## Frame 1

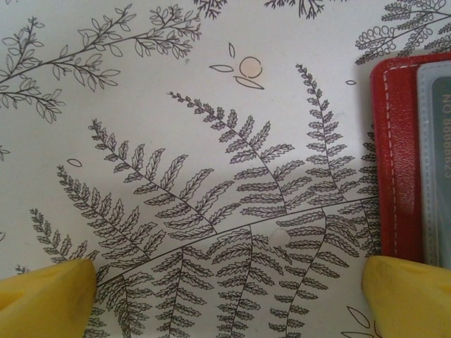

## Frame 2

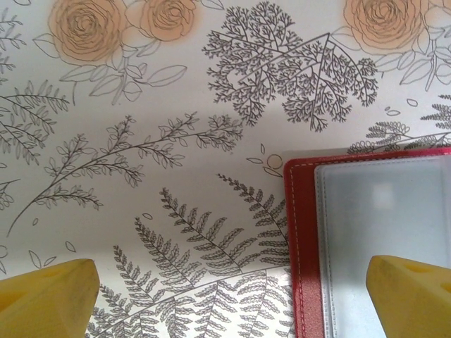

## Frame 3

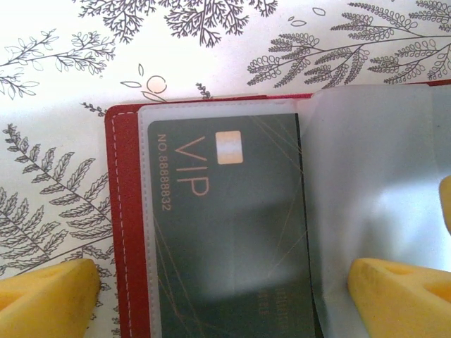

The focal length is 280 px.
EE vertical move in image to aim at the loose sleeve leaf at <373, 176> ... up
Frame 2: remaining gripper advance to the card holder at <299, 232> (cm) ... 3.6
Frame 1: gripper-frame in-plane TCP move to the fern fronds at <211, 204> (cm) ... left by 0.7 / up by 2.0
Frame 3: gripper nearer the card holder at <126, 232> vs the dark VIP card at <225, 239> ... dark VIP card
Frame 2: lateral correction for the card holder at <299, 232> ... right
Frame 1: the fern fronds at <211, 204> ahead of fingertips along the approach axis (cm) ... 1.0
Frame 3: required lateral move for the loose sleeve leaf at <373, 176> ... right
